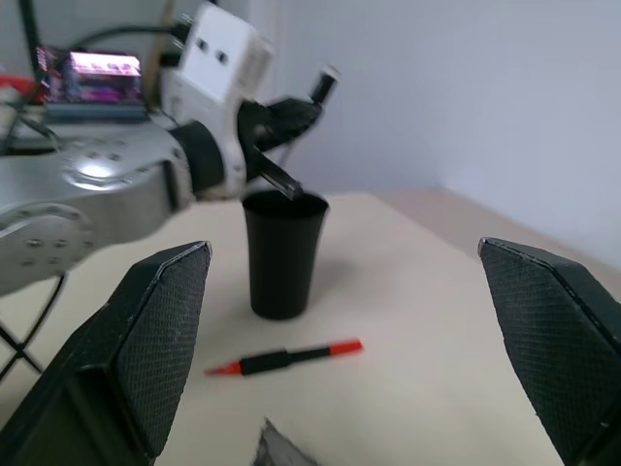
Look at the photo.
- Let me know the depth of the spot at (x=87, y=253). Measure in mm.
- About 207 millimetres.
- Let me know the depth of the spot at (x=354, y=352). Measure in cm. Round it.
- The camera is 34 centimetres from the spot at (x=354, y=352).
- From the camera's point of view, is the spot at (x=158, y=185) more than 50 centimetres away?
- Nope.
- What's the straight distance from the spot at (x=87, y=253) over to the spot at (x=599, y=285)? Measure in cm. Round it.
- Estimated: 22 centimetres.
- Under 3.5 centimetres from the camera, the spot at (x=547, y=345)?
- Nope.
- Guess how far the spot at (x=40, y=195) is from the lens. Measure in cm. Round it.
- Roughly 18 centimetres from the viewpoint.
